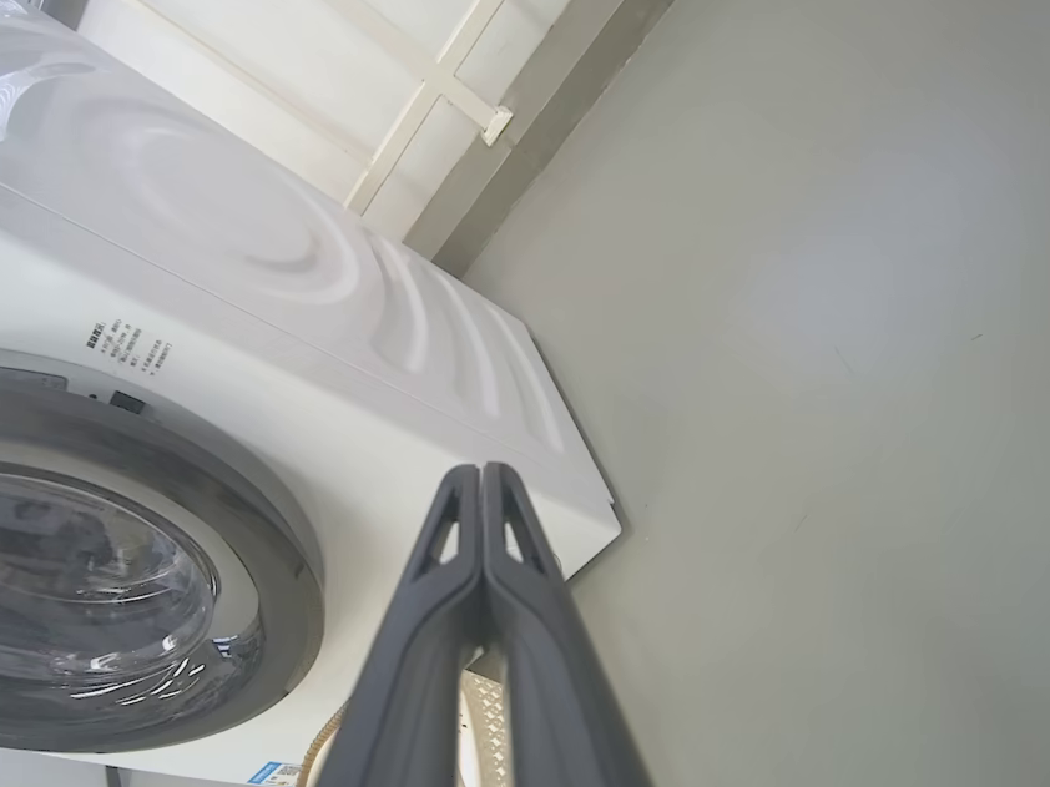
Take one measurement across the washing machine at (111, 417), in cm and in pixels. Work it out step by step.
Actual size ≈ 65.6 cm
Edge pixels: (58, 753), (163, 91)
Size in pixels = √((163 - 58)² + (753 - 91)²) = 670 px
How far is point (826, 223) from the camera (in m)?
0.55
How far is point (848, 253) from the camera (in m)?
0.52
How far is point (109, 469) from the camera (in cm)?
37.9
